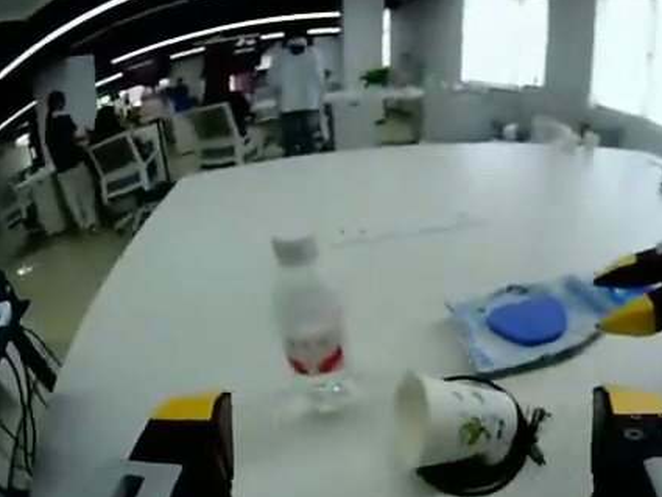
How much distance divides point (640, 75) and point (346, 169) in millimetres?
2569

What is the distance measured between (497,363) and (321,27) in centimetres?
621.4

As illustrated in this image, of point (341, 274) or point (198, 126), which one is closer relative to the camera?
point (341, 274)

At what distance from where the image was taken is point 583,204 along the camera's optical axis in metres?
0.601

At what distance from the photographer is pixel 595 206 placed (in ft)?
1.950

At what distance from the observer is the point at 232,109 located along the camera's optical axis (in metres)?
2.419

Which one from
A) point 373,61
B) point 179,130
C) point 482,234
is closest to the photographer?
point 482,234

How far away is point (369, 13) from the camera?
4.541 m

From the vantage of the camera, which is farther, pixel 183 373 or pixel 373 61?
pixel 373 61

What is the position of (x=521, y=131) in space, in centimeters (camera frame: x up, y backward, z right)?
(84.8, -195.2, 130.3)

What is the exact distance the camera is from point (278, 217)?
0.666m

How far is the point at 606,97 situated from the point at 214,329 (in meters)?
3.083

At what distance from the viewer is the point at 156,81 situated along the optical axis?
270.4 cm

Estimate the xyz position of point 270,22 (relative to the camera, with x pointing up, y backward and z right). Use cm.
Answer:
(397.5, -487.6, -131.2)

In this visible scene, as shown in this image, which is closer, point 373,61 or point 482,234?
point 482,234

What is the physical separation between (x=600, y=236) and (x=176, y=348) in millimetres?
737

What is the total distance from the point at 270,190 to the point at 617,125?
265.2 centimetres

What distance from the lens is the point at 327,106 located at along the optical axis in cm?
298.2

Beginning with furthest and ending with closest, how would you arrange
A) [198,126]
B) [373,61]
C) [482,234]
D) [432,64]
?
[373,61] > [432,64] > [198,126] > [482,234]

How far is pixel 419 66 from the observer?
4841 millimetres

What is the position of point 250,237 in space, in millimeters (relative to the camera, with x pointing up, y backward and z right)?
(20, -603, -151)

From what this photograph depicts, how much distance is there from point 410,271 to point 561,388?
0.855 feet

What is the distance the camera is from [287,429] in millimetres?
272
